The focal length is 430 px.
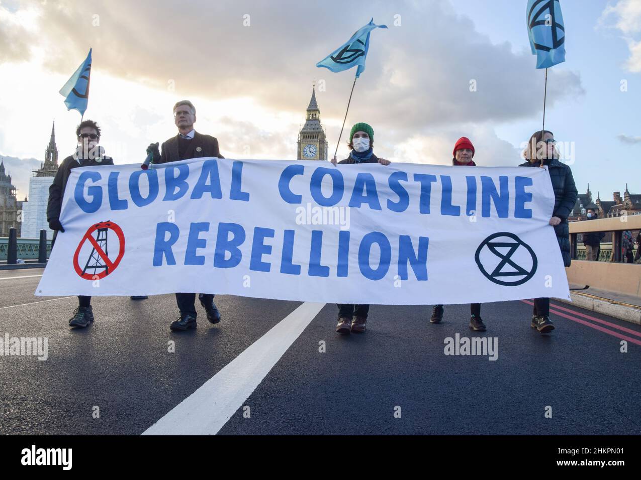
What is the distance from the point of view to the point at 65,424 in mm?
2138

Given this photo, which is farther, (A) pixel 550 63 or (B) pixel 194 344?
(A) pixel 550 63

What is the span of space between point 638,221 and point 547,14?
445 centimetres

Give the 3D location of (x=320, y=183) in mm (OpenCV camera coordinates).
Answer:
(0, -602, 4512)

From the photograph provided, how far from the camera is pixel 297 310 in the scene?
624cm

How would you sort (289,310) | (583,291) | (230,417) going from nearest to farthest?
(230,417)
(289,310)
(583,291)

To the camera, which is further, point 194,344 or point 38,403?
point 194,344

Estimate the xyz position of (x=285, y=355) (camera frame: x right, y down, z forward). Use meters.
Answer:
(-0.29, 0.96, 3.57)

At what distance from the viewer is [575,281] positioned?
381 inches

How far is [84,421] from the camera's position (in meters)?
2.18

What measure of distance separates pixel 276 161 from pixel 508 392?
3101mm

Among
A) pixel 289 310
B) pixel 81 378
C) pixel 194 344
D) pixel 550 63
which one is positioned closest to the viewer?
pixel 81 378

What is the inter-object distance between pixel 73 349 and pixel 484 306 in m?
5.71

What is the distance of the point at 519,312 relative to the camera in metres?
6.27

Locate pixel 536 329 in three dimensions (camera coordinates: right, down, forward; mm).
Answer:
(2414, 999, 4772)

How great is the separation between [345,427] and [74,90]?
590 centimetres

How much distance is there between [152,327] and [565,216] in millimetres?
4579

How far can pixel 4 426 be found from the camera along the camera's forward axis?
2.10m

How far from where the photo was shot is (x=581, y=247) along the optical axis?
15.3 m

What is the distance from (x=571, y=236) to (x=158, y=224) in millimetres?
12214

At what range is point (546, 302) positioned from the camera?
4608mm

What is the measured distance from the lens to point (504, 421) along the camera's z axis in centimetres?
228

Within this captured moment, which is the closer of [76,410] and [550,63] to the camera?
[76,410]
